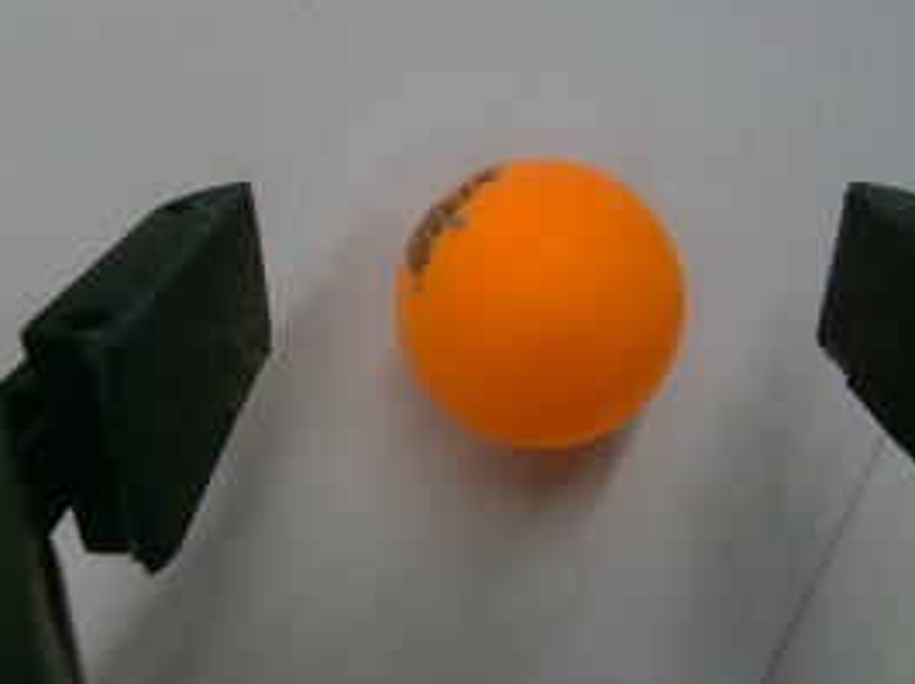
[INFO] the orange ball aperture needed: 4 cm.
